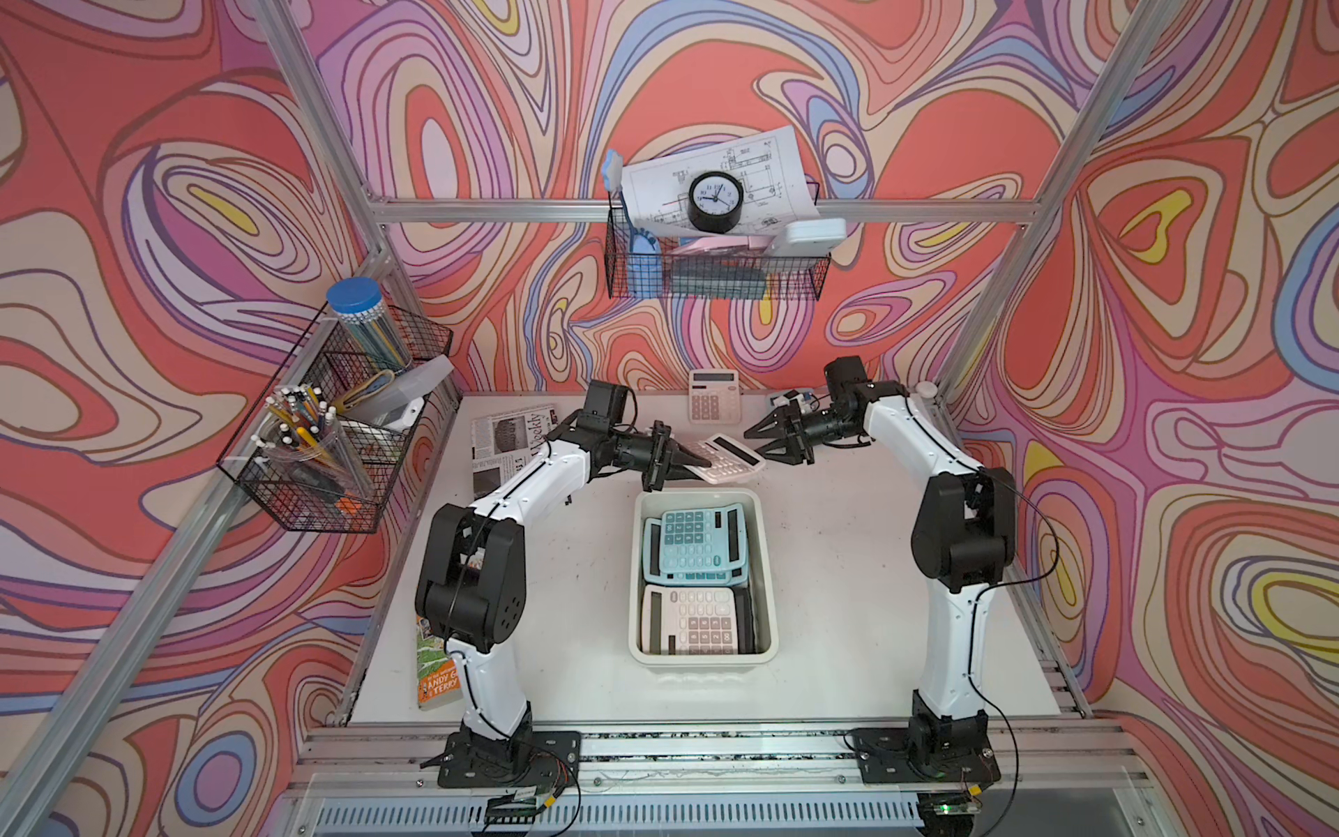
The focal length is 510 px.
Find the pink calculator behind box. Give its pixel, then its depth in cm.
(675, 619), 79.8 cm
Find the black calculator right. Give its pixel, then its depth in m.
(744, 605), 0.813 m
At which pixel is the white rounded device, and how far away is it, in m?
(800, 234), 0.719 m
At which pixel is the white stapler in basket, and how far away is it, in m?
(397, 409), 0.737 m
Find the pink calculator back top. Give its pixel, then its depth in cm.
(719, 389), 120.4 cm
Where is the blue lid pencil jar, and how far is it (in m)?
(358, 300), 0.702 m
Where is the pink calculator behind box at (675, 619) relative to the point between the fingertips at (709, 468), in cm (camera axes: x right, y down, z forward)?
-5.4, 23.4, -1.5
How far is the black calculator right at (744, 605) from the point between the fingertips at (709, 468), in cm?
22.5
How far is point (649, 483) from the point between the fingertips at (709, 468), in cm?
10.4
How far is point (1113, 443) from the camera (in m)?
0.775
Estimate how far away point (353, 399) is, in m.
0.727
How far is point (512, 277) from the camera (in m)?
1.031
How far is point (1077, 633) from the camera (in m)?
0.856
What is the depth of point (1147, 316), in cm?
71.7
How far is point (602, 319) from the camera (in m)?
1.110
